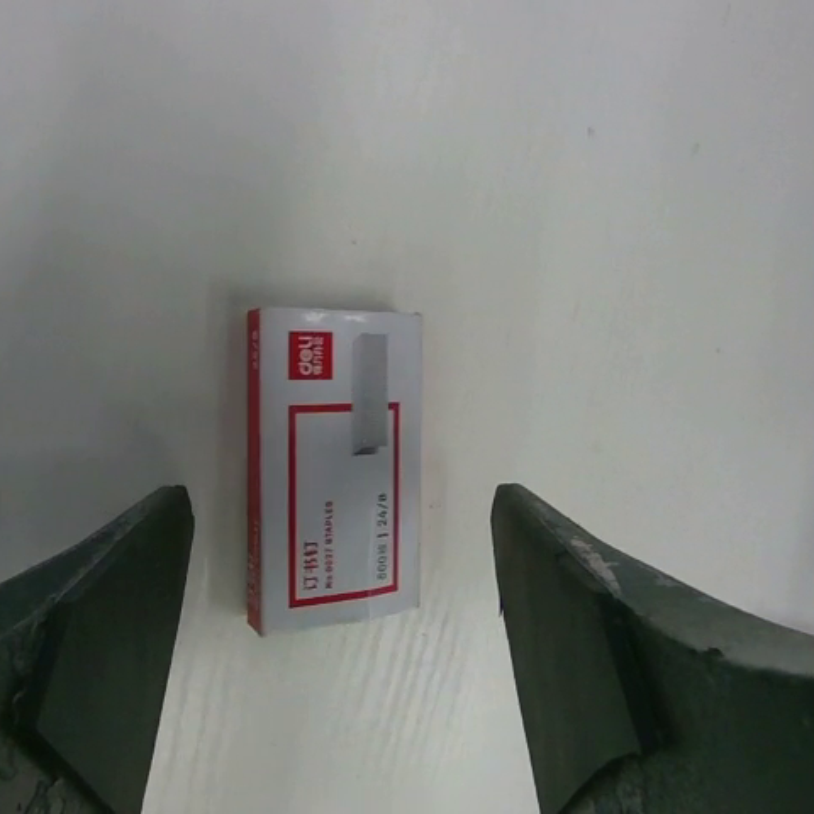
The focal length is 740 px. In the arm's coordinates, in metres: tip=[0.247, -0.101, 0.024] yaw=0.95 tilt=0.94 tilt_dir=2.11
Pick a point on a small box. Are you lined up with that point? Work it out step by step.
Small box: at (334, 360)
Where the gripper would land if lowered straight down: (325, 496)
Gap right in the image ≈ 0.002 m
Gap up in the image ≈ 0.028 m
Image right, in the arm's axes = (cos(yaw), sin(yaw)) = (cos(0.95), sin(0.95)) = (0.582, 0.813)
Image up, in the arm's axes = (-sin(yaw), cos(yaw)) = (-0.813, 0.582)
Move = gap right × image right + gap up × image up = 0.002 × (0.582, 0.813) + 0.028 × (-0.813, 0.582) = (-0.022, 0.018) m
Target = tip + move = (0.247, -0.101) + (-0.022, 0.018) = (0.225, -0.083) m
Distance to move = √((-0.022)² + 0.018²) = 0.028 m
Lined up (within 0.02 m)? 0.028 ≥ 0.02, so no
